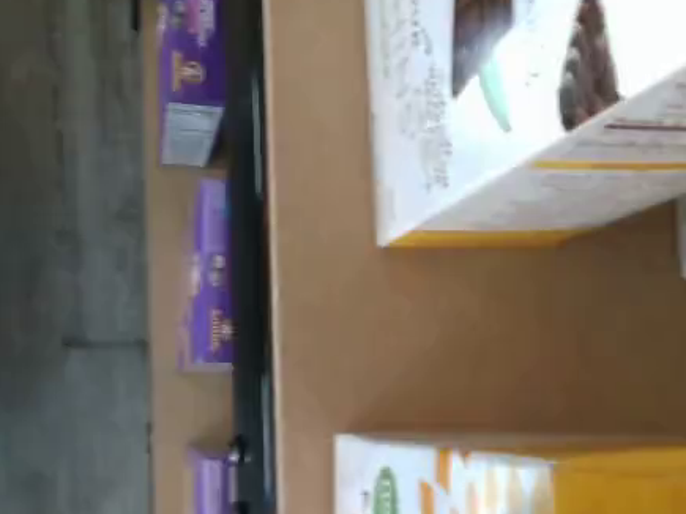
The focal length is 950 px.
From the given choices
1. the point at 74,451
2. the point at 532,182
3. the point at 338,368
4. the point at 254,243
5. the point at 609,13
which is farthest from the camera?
the point at 74,451

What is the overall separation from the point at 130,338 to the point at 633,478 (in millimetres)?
880

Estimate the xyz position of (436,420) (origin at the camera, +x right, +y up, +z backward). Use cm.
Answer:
(2.6, -4.6, -26.4)

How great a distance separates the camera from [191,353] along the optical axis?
0.756m

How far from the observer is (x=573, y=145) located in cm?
16.7

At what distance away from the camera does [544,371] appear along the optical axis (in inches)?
10.78

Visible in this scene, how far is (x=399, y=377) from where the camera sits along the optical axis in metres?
0.264

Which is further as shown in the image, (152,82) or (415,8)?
(152,82)

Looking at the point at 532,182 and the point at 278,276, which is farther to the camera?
the point at 278,276

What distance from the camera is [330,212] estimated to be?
0.267 m

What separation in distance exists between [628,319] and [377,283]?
0.077m

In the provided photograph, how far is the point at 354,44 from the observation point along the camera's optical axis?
276 millimetres

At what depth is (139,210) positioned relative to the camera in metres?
0.991

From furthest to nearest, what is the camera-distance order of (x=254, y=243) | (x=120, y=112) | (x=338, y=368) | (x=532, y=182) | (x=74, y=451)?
(x=120, y=112)
(x=74, y=451)
(x=254, y=243)
(x=338, y=368)
(x=532, y=182)

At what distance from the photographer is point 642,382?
28.0 centimetres

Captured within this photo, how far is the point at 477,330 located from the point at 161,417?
67.1cm

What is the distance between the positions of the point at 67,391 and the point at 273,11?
2.450 ft

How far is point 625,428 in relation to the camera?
27.7 centimetres

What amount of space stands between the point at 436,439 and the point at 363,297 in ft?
0.224

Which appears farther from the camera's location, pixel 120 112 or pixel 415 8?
pixel 120 112

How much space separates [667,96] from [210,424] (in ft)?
2.635

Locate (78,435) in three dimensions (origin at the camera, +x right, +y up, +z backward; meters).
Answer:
(-0.264, -0.178, -0.939)

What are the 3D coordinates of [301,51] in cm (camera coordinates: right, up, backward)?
(-1.2, 5.8, -27.2)
